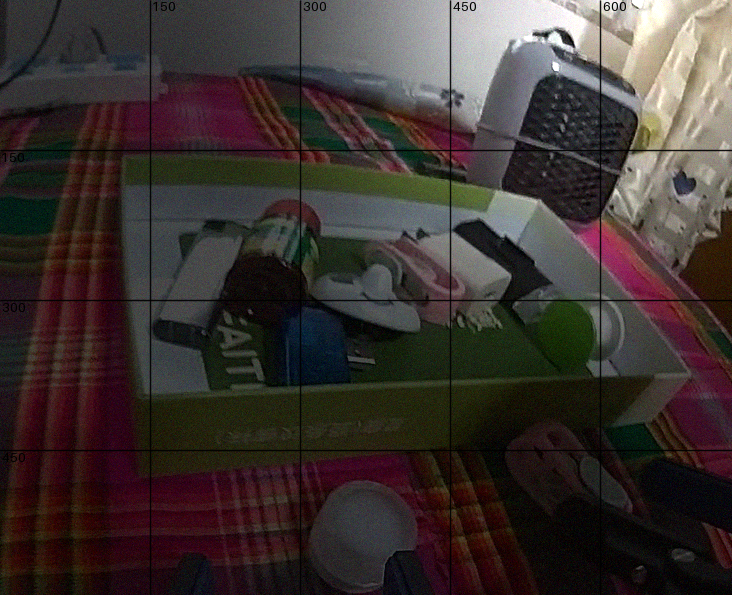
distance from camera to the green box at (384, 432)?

16.6 centimetres or so.

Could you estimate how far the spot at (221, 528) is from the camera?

The camera is 13.7 centimetres from the spot at (221, 528).

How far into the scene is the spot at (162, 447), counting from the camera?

Somewhere near 13.4 centimetres.

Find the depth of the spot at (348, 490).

That's 13.9 centimetres.

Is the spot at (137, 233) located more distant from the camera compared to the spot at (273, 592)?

Yes

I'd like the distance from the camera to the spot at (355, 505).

It's about 13.6 centimetres away.

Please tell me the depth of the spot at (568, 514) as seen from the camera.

The camera is 15.1 centimetres from the spot at (568, 514).

